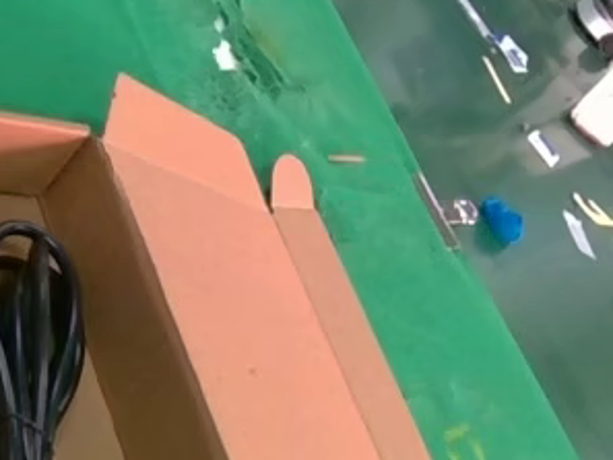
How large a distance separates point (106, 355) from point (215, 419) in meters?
0.07

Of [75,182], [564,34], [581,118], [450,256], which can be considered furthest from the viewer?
[564,34]

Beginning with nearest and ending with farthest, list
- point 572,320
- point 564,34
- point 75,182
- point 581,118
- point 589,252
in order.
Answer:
point 75,182 < point 572,320 < point 589,252 < point 581,118 < point 564,34

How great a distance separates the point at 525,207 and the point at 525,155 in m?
0.37

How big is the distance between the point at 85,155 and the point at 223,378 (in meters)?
0.12

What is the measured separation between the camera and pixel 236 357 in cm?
37.7

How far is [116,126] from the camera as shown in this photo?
0.39 metres

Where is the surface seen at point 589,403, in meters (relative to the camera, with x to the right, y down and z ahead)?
(0.872, 0.537, 2.534)

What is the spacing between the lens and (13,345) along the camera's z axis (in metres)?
0.31

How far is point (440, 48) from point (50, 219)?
3.07 meters

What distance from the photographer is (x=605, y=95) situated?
391.4 centimetres

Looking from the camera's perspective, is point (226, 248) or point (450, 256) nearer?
point (226, 248)

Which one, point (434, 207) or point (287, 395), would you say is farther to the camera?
point (434, 207)

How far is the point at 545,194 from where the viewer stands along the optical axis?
10.590ft

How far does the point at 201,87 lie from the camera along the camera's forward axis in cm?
55.2

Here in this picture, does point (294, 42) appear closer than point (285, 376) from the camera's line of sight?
No

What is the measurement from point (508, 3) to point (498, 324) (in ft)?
13.51

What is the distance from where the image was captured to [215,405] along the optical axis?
1.100 ft

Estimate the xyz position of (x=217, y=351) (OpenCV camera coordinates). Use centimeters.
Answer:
(-4.0, 5.5, 36.4)

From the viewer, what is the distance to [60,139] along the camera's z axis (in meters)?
0.36

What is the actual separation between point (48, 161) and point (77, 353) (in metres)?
0.09

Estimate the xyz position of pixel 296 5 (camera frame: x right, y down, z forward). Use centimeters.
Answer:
(-1.0, -20.4, 73.7)

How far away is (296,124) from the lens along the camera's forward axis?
61.8 centimetres
